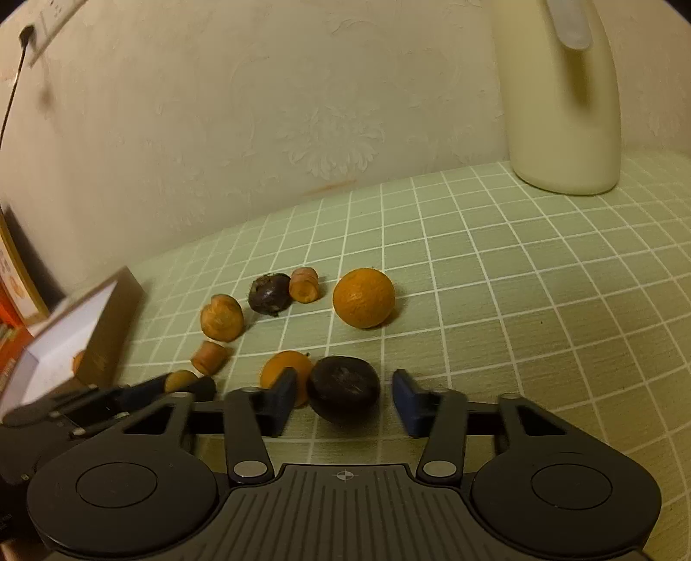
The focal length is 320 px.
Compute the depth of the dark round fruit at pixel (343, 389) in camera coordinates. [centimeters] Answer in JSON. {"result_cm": 13.2}
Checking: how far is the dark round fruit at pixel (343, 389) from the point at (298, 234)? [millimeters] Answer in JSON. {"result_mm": 245}
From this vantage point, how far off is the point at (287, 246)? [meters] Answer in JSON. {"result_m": 0.335}
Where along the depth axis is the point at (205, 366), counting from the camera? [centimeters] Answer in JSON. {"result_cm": 21.5}
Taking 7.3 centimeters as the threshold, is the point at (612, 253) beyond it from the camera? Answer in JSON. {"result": true}
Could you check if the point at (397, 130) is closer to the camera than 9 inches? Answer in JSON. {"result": false}
